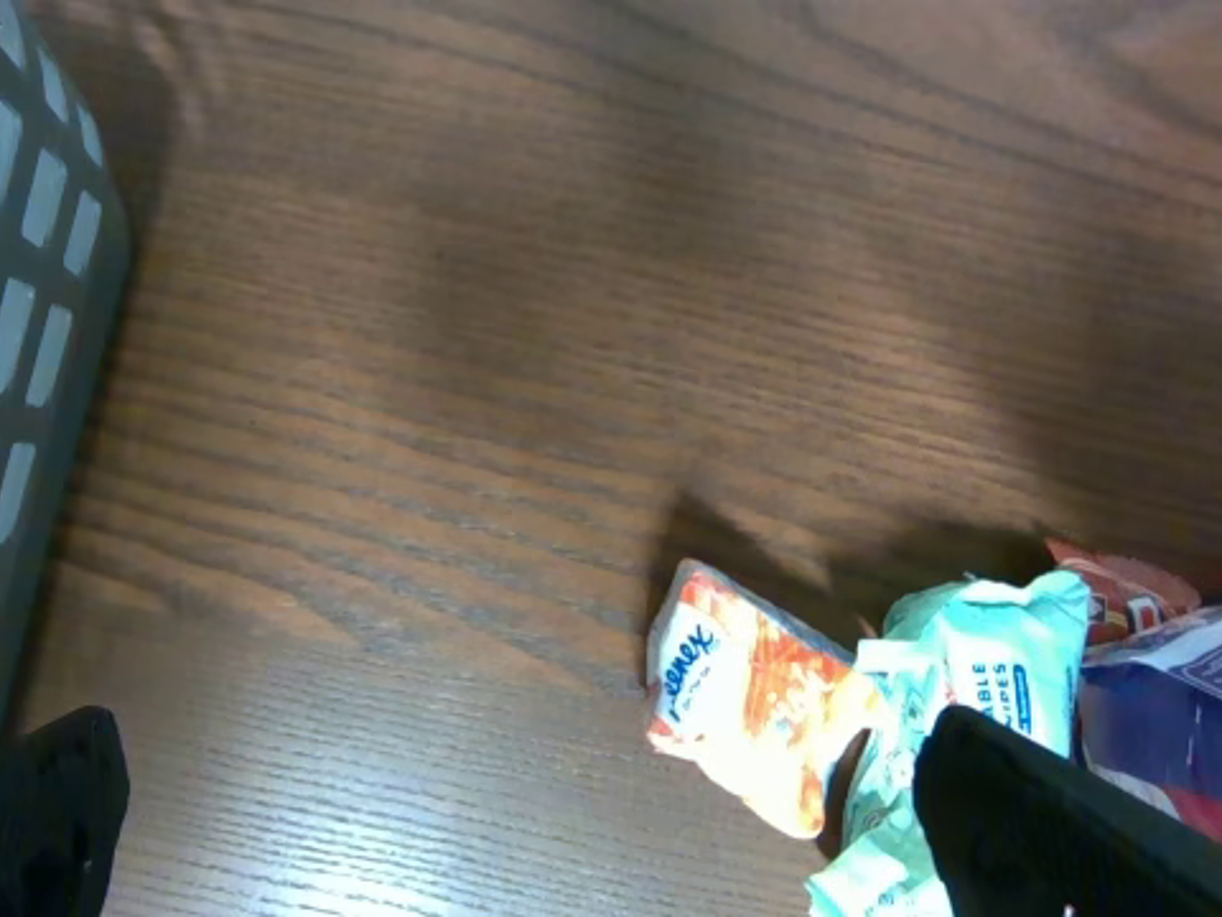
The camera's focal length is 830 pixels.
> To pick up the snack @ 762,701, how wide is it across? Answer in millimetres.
roughly 57 mm
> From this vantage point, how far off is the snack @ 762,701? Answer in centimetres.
roughly 21.5 cm
